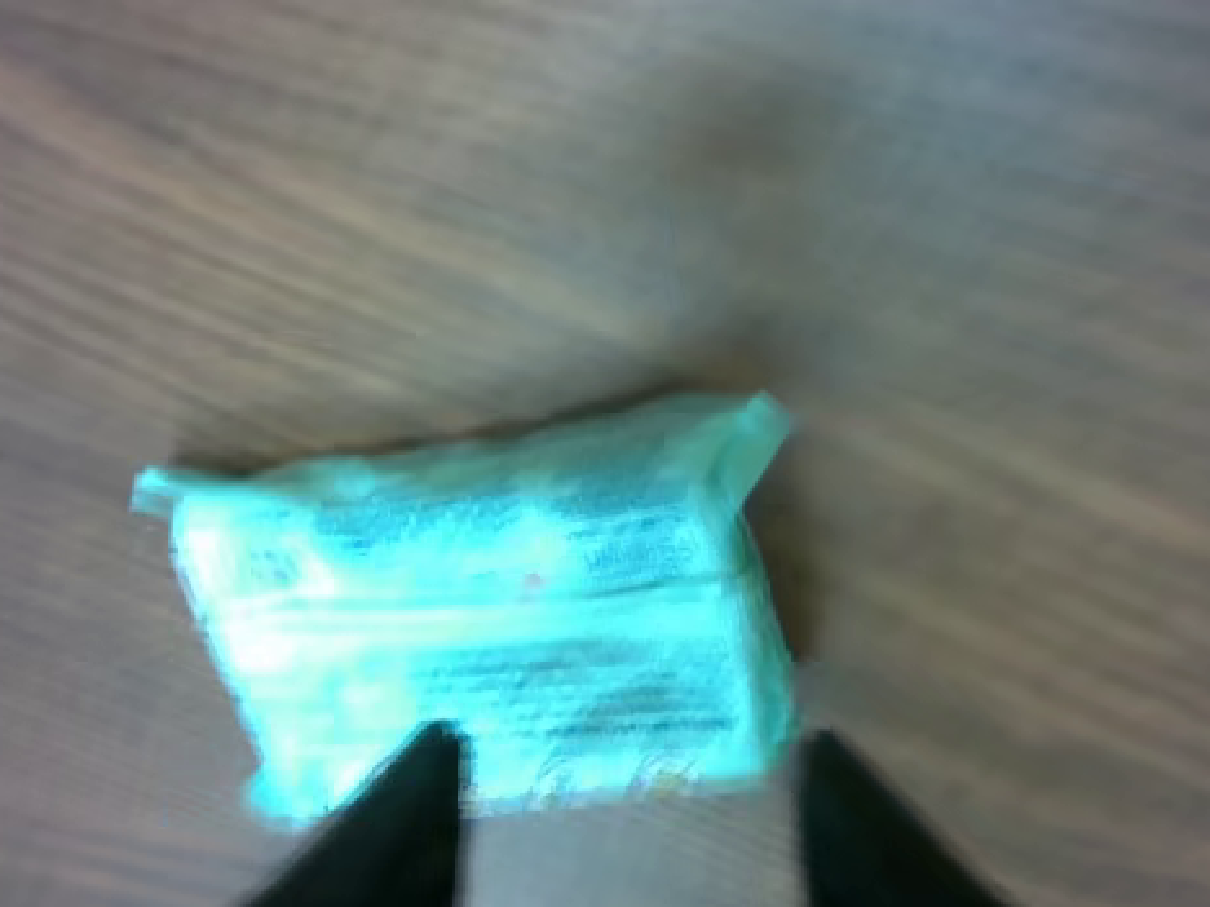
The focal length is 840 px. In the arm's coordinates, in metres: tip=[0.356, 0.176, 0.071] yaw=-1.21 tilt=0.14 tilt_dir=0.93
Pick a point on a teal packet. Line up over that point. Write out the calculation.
Teal packet: at (505, 585)
Where the gripper would land: (678, 590)
Error right in the image ≈ -0.029 m
Error up in the image ≈ -0.002 m
Image right, in the arm's axes = (cos(yaw), sin(yaw)) = (cos(-1.21), sin(-1.21)) = (0.353, -0.936)
Image up, in the arm's axes = (-sin(yaw), cos(yaw)) = (0.936, 0.353)
Move = error right * image right + error up * image up = -0.029 * (0.353, -0.936) + (-0.002) * (0.936, 0.353) = (-0.012, 0.026) m
Goal = tip + move = (0.356, 0.176) + (-0.012, 0.026) = (0.344, 0.202) m
Distance to move = sqrt((-0.012)^2 + 0.026^2) = 0.029 m
Already lined up (within 0.02 m)? 0.029 >= 0.02, so no
